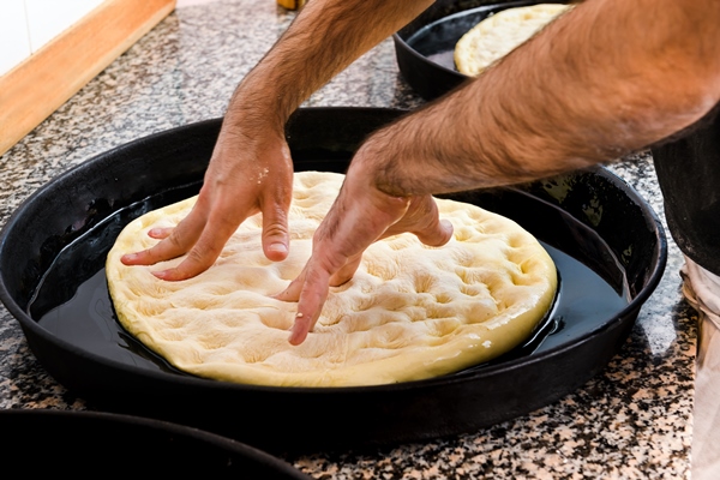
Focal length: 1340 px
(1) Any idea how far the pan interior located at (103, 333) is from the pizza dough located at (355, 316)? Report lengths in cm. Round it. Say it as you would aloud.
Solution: nineteen centimetres
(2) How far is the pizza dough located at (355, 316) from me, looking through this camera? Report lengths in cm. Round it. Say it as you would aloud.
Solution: one hundred two centimetres
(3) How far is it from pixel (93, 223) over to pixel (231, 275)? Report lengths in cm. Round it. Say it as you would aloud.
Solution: sixteen centimetres
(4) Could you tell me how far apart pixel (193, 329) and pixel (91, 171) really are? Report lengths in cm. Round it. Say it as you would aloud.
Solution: twenty-two centimetres
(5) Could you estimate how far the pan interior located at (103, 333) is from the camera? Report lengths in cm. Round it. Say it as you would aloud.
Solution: one hundred three centimetres
